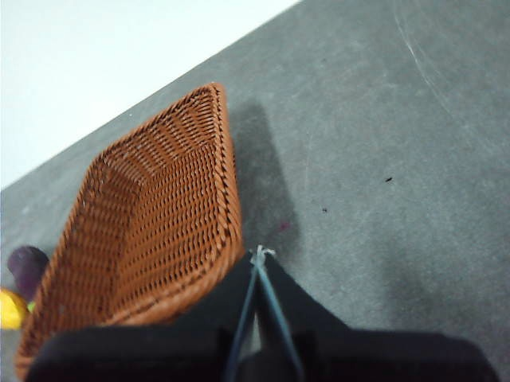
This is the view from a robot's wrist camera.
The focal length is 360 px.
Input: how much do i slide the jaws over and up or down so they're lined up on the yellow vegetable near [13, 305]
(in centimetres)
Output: left: 26.3 cm; down: 18.1 cm
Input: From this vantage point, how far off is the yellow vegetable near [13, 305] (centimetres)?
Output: 38.2 cm
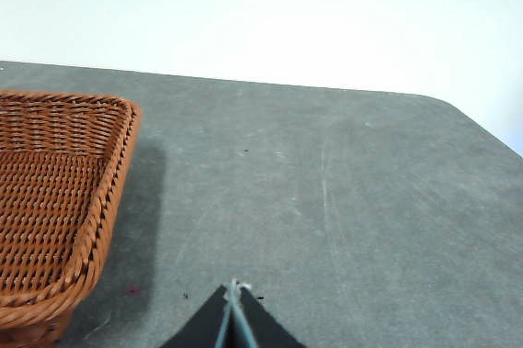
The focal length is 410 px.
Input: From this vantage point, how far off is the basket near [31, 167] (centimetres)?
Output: 38.8 cm
